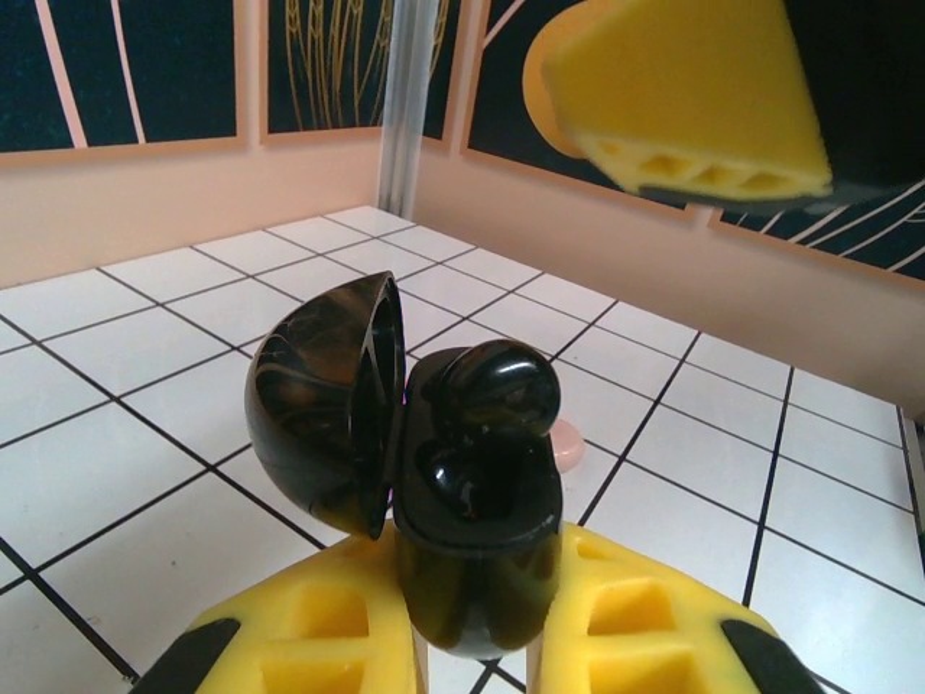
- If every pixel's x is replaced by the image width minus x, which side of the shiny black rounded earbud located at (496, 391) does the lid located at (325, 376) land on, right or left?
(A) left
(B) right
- (B) right
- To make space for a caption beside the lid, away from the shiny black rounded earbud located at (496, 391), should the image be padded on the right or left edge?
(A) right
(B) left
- (B) left
